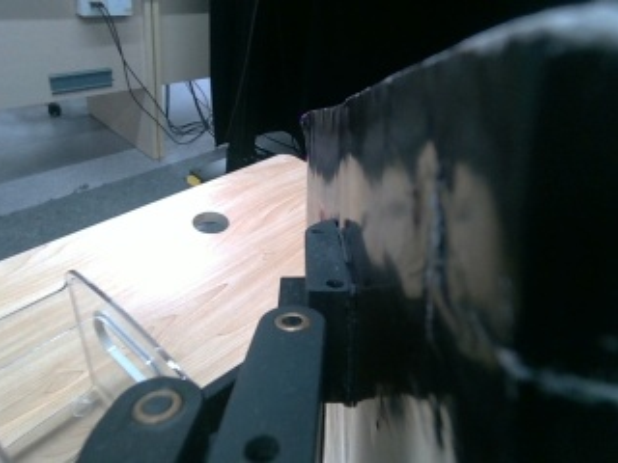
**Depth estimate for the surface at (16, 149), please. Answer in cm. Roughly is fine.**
Around 170 centimeters.

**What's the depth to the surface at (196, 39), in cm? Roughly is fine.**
It's roughly 170 centimeters from the lens.

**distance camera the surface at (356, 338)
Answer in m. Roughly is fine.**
It's about 0.09 meters away.

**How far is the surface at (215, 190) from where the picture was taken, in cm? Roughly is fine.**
About 64 centimeters from the camera.

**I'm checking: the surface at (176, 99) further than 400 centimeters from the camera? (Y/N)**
N

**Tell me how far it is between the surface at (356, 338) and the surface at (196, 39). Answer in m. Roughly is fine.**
roughly 1.86 meters

